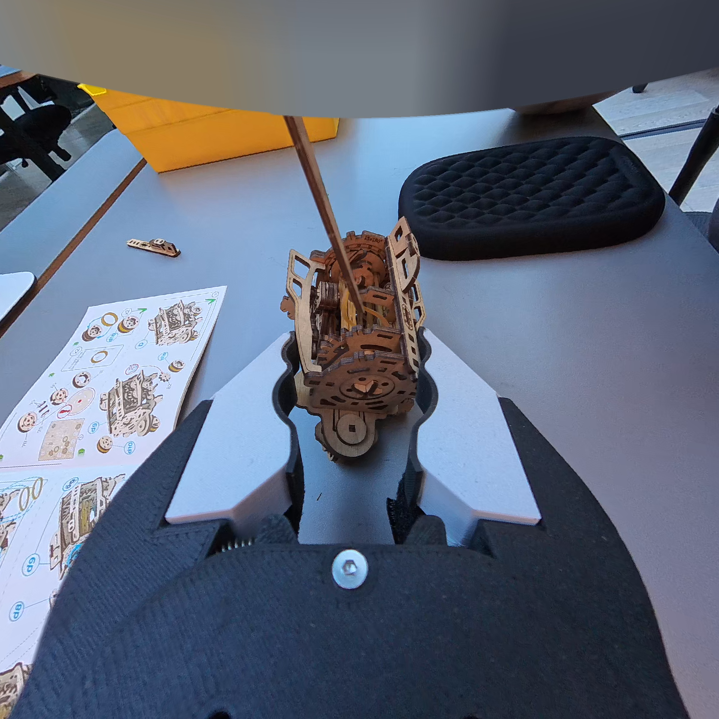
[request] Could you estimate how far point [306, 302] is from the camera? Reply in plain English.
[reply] In camera coordinates, point [306, 302] has a depth of 5.5 inches.
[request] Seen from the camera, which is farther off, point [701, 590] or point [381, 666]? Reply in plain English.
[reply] Out of point [701, 590] and point [381, 666], the one further from the camera is point [701, 590].
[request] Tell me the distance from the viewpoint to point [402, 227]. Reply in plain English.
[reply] Measured from the camera, point [402, 227] is 6.0 inches away.
